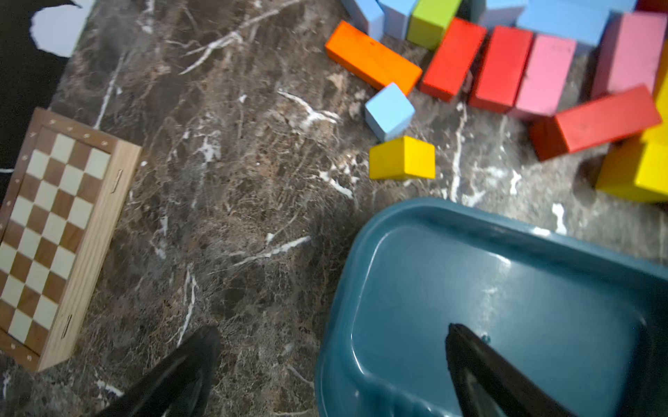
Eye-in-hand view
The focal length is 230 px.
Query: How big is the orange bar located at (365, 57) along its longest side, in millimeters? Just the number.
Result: 91
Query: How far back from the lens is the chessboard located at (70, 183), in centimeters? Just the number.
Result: 24.7
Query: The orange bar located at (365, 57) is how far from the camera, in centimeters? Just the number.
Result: 21.5
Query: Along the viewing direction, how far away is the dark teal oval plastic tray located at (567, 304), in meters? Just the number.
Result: 0.184
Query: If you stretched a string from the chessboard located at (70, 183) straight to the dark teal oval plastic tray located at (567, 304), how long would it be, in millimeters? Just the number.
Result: 474
